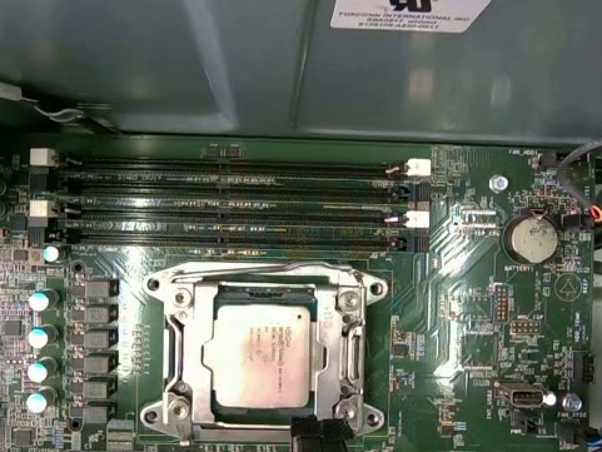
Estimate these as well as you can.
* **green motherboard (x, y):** column 478, row 314
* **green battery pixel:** No green battery in this image.
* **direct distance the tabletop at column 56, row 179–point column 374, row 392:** Not in view.
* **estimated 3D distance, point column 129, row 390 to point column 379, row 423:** 107 millimetres.
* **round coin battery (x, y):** column 531, row 237
